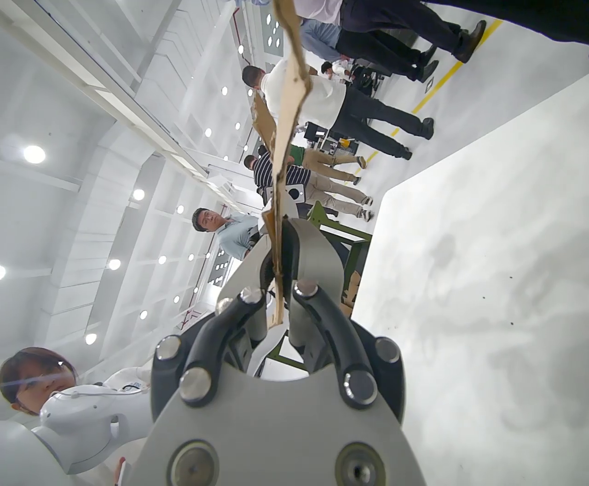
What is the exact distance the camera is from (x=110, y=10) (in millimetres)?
2621

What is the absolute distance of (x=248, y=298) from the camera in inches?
3.11

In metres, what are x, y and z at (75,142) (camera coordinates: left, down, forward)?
(3.303, -1.353, 3.205)

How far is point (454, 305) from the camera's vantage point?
29.2 centimetres

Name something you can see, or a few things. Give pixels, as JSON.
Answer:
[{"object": "carton", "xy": [287, 115]}]

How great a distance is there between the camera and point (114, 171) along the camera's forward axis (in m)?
3.781

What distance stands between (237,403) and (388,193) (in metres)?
0.663

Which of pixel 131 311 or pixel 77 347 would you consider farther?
pixel 131 311

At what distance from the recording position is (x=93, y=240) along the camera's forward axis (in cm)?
367.0

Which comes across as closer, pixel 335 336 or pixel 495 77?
pixel 335 336

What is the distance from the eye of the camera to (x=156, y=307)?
5355mm

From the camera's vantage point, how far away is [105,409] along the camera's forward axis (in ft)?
1.187

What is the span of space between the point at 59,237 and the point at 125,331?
240.2 cm

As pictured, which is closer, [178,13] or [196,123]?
[178,13]

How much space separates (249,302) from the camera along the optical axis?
3.06 inches

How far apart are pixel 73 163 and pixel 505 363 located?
4871mm

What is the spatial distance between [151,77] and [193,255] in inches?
174.15

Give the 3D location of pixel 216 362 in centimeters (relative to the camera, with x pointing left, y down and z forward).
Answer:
(2.1, 3.9, 6.2)
